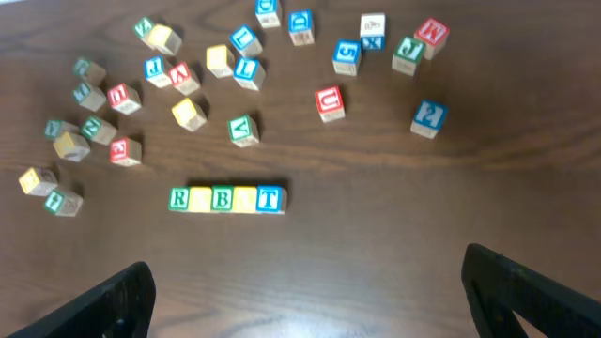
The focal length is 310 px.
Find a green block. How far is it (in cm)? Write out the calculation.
Location: (222, 200)
Opposite edges: (222, 186), (222, 211)
Apparent size = 211 - 186 = 25 px
Real size ≈ 3.1 cm
Distance = focal length × real size / apparent size = 310 × 3.1 / 25 = 38.4 cm
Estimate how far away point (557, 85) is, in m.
0.35
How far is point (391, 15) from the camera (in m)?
0.41
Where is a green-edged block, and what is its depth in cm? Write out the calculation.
Location: (409, 51)
Opposite edges: (399, 45), (422, 54)
Apparent size = √((422 - 399)² + (54 - 45)²) = 25 px
Real size ≈ 2.9 cm
Distance = focal length × real size / apparent size = 310 × 2.9 / 25 = 36.0 cm
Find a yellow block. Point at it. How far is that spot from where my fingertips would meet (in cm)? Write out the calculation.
Where the fingertips would meet: pixel (296, 279), depth ≈ 9.5 cm
Yellow block: pixel (245, 192), depth ≈ 37.4 cm
Forward = object depth - fingertip depth = 37.4 - 9.5 = 27.9 cm
Right of the fingertips ≈ -6.3 cm
Down from the fingertips ≈ -0.4 cm
Straight-line distance = √(forward² + right² + down²) = √(27.9² + (-6.3)² + (-0.4)²) = 28.6 cm
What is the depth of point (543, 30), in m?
0.36
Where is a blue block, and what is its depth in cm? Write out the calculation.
Location: (430, 115)
Opposite edges: (418, 110), (444, 120)
Apparent size = √((444 - 418)² + (120 - 110)²) = 28 px
Real size ≈ 3.0 cm
Distance = focal length × real size / apparent size = 310 × 3.0 / 28 = 33.2 cm
